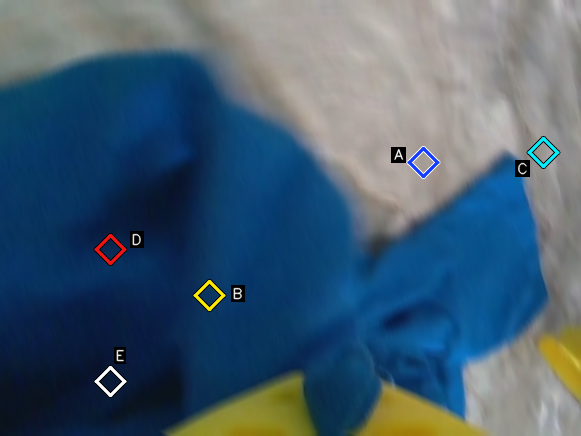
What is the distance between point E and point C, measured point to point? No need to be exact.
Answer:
roughly 0.35 m
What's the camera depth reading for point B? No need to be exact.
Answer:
roughly 0.17 m
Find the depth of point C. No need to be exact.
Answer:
roughly 0.37 m
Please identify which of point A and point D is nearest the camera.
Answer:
point D
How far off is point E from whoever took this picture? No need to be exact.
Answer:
roughly 0.17 m
